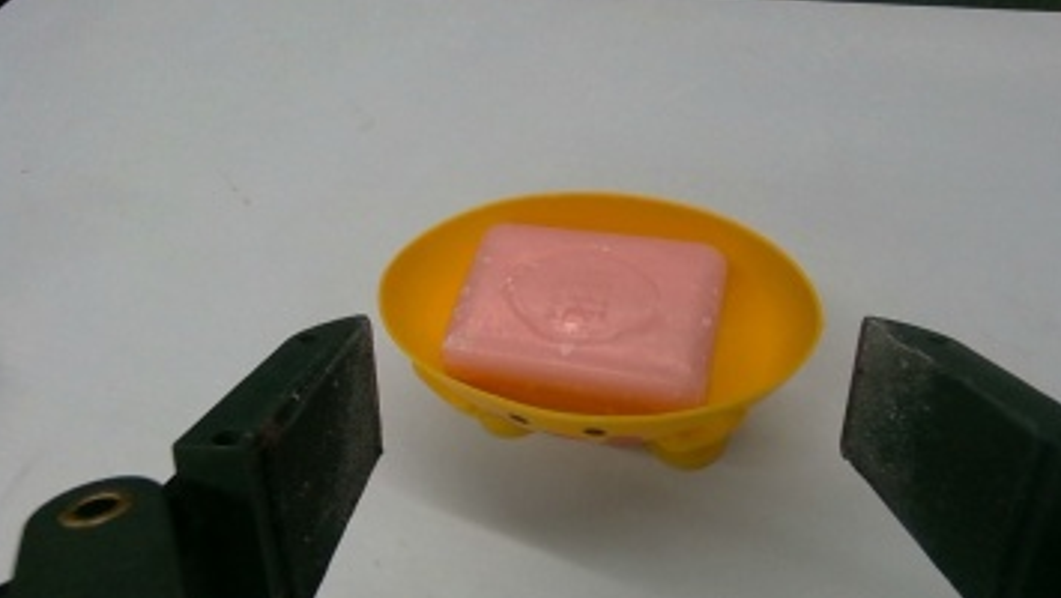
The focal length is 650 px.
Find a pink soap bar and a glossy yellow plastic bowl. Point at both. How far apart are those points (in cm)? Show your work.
Pink soap bar: pixel (584, 327), depth ≈ 17.9 cm
Glossy yellow plastic bowl: pixel (772, 309), depth ≈ 18.5 cm
Offset in the image plane ≈ 5.4 cm
Depth offset = 18.5 − 17.9 = 0.6 cm
Total distance = √(offset in the image plane² + depth offset²) = √(5.4² + 0.6²) = 5.4 cm
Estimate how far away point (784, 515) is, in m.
0.197
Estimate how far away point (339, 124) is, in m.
0.337
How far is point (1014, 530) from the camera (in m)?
0.069
